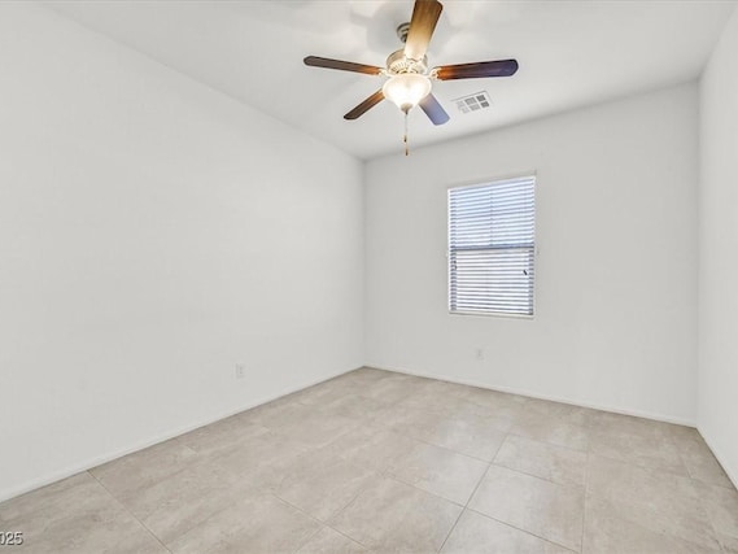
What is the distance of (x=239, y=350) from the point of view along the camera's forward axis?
3167 millimetres

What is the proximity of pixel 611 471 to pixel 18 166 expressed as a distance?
3.90 m

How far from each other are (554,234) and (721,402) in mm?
1719

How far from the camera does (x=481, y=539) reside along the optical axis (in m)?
1.66

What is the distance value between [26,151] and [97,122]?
1.46 feet

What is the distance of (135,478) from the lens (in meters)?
2.12

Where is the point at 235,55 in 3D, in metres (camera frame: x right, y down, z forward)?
(-0.94, -1.56, 2.50)

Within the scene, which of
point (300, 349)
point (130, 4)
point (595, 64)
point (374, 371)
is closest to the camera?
point (130, 4)

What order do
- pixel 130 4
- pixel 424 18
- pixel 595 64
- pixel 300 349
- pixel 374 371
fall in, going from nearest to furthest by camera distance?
pixel 424 18 → pixel 130 4 → pixel 595 64 → pixel 300 349 → pixel 374 371

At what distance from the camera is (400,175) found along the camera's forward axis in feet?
14.5

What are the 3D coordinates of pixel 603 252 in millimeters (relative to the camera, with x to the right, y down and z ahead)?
(2074, -218, 3180)

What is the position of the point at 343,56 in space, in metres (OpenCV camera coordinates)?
(-0.18, -1.53, 2.47)

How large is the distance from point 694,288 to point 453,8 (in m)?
2.77

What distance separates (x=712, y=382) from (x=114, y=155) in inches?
171

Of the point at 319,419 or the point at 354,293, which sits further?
the point at 354,293

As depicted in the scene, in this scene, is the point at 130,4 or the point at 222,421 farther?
the point at 222,421

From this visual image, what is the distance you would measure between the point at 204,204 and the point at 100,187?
0.72 meters

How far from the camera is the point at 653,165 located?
2965 mm

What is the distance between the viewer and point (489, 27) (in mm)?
2205

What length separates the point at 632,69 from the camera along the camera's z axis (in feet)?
8.72

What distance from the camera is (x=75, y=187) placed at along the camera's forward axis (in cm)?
218

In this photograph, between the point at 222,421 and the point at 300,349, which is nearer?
the point at 222,421

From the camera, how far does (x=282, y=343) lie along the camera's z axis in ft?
11.7
